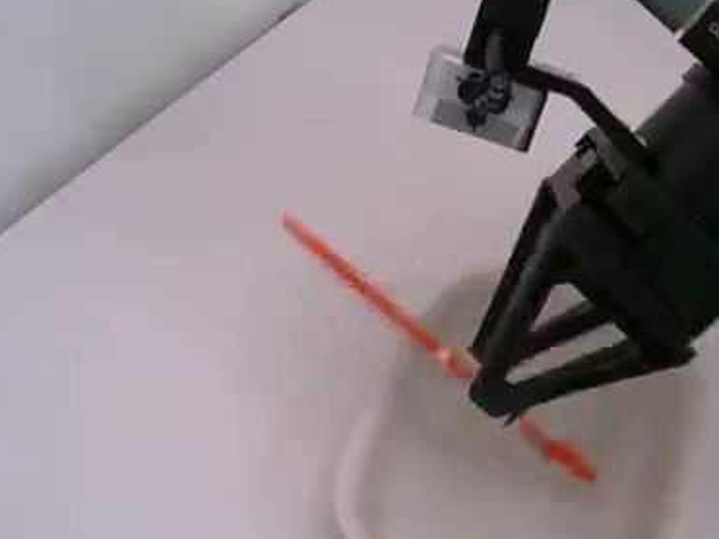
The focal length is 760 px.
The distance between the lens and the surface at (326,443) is 37.3 cm.
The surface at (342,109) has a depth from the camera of 59.8 cm.
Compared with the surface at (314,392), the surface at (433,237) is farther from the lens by 9.3 cm.
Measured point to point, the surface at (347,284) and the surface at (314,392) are 8.3 cm apart.
